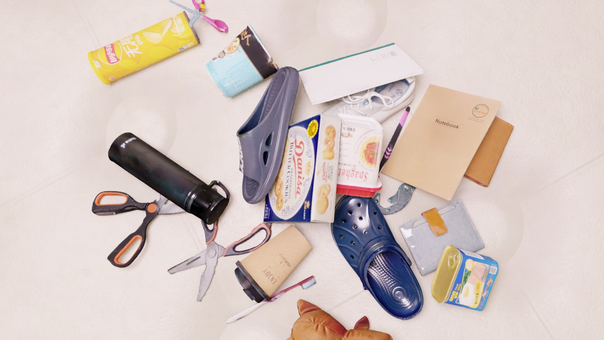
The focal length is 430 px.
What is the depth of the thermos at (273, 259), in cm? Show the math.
Edge pixels: (243, 290), (310, 244)
Real size across the line of sight ≈ 15.0 cm
Apparent size = sqrt((310 - 243)^2 + (290 - 244)^2) = 81 px
Distance from the camera = focal length * real size / apparent size = 430 * 15.0 / 81 = 79.6 cm
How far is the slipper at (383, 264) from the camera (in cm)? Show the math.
Edge pixels: (340, 198), (412, 317)
Real size across the line of sight ≈ 25.2 cm
Apparent size = sqrt((412 - 340)^2 + (317 - 198)^2) = 139 px
Distance from the camera = focal length * real size / apparent size = 430 * 25.2 / 139 = 78.0 cm
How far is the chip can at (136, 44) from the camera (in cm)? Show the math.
Edge pixels: (93, 71), (192, 27)
Real size across the line of sight ≈ 22.0 cm
Apparent size = sqrt((192 - 93)^2 + (71 - 27)^2) = 108 px
Distance from the camera = focal length * real size / apparent size = 430 * 22.0 / 108 = 87.6 cm
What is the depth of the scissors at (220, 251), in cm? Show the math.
Edge pixels: (196, 298), (271, 230)
Real size across the line of sight ≈ 19.5 cm
Apparent size = sqrt((271 - 196)^2 + (298 - 230)^2) = 101 px
Distance from the camera = focal length * real size / apparent size = 430 * 19.5 / 101 = 83.0 cm
